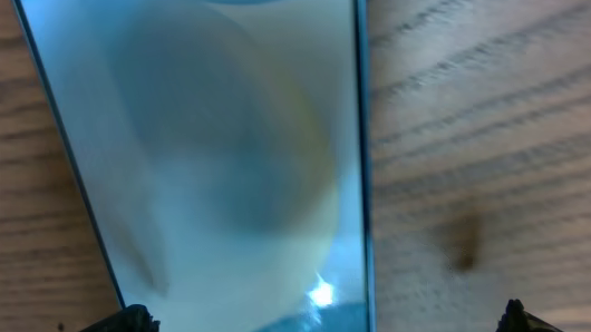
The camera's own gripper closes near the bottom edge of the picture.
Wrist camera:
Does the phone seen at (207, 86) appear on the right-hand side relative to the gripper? No.
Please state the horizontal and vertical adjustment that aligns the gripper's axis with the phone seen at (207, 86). 2.7 centimeters to the left, then 5.9 centimeters up.
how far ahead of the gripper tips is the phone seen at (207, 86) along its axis 1.5 centimeters.
